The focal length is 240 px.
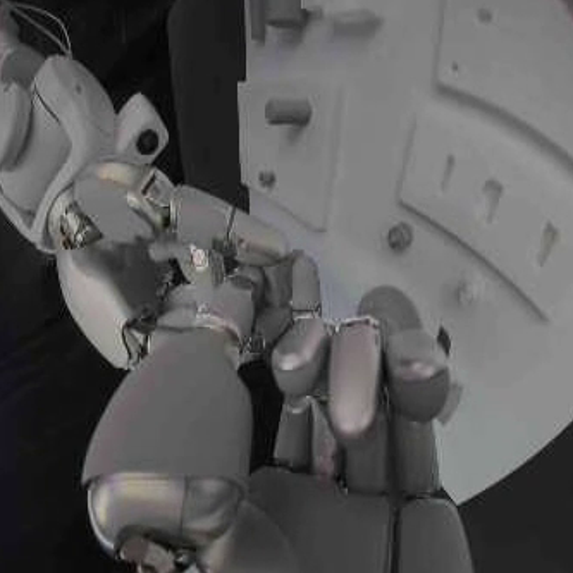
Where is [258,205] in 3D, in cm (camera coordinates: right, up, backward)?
(-3.5, 8.6, -30.6)

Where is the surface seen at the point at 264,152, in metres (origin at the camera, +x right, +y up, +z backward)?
(-0.023, 0.120, -0.249)

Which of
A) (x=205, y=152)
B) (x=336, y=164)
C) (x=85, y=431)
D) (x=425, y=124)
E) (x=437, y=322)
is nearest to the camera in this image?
(x=425, y=124)

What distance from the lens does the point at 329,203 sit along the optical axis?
21.0cm

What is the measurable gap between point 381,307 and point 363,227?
0.053 metres

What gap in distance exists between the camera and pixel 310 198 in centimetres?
21.5

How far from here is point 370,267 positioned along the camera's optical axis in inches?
7.61

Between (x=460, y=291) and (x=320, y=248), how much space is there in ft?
0.448

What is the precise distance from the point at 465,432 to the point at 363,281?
0.135 m

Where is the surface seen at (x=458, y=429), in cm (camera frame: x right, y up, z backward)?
(14.1, -8.5, -14.5)

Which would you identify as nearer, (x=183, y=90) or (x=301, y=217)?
(x=301, y=217)

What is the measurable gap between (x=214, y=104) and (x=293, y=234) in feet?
0.774

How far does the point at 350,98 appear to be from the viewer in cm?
16.3

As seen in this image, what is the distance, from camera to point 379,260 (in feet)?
0.606

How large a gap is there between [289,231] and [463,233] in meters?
0.183

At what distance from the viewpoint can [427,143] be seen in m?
0.123

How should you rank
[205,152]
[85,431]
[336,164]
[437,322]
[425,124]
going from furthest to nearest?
[85,431], [205,152], [336,164], [437,322], [425,124]

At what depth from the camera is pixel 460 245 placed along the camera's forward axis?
0.425 feet

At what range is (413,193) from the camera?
14.1 cm

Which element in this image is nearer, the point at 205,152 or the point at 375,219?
the point at 375,219

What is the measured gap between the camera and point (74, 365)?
2.523ft

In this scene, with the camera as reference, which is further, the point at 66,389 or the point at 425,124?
the point at 66,389

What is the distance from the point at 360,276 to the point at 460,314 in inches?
3.49
